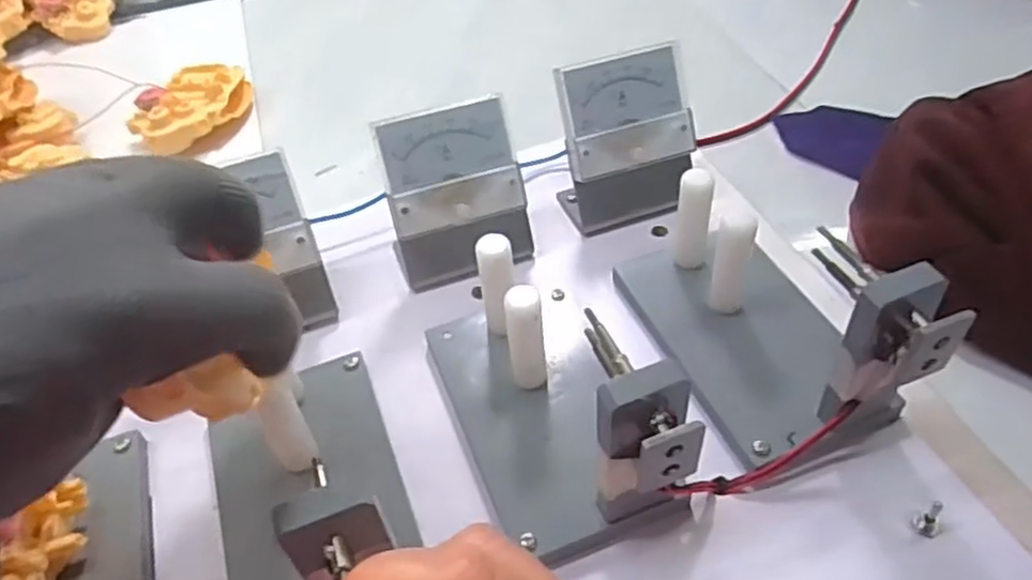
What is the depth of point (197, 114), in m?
0.58
